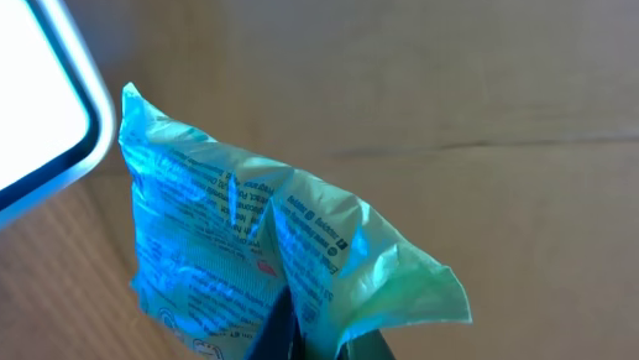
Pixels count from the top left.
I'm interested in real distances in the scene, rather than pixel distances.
Going straight from the spot at <157, 30> to the spot at <239, 67> covers 5.1 centimetres.
Measured from the camera, the spot at <157, 30> is 22.2 centimetres away.
The z-distance from the camera to the spot at <559, 129> is 20.9 centimetres.
In this image, the depth of the spot at <137, 165> is roughly 11.5 centimetres.
Of the spot at <93, 353> and the spot at <239, 67>, the one in front from the camera's view is the spot at <239, 67>.
The range from the camera to the spot at <305, 282> is 8.1 centimetres.
